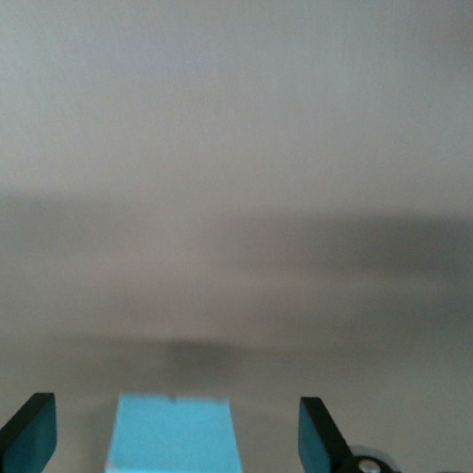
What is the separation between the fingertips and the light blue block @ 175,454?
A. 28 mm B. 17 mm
B
